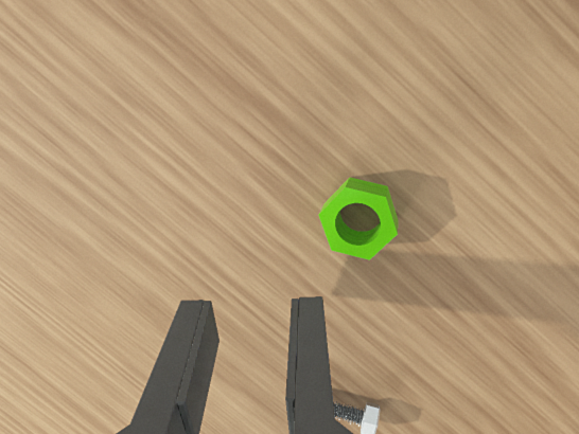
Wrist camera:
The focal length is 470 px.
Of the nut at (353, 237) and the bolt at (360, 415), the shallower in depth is the nut.
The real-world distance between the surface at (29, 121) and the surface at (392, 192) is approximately 4.5 in.
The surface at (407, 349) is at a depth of 5.9 in.
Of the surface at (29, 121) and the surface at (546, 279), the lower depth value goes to the surface at (546, 279).
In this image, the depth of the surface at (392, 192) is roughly 5.3 in.
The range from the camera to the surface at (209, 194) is 5.8 in.
